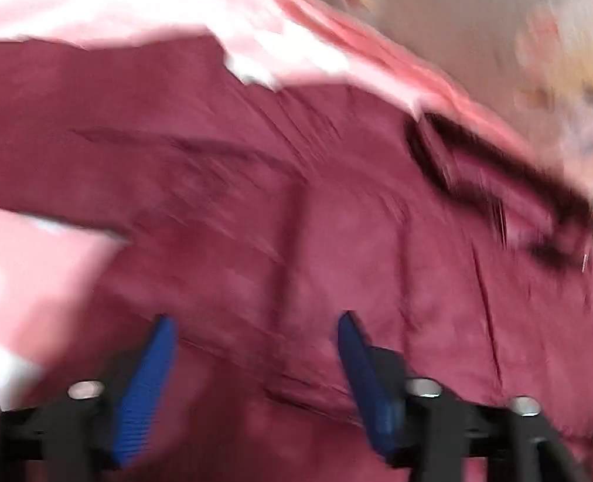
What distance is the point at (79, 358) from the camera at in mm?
108 mm

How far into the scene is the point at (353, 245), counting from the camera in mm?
195 mm

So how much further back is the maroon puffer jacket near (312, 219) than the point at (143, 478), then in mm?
103 mm

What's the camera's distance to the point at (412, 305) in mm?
188 mm

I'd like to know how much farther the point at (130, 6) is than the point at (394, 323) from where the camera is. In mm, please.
69 mm

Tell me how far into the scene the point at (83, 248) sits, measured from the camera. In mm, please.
138 mm

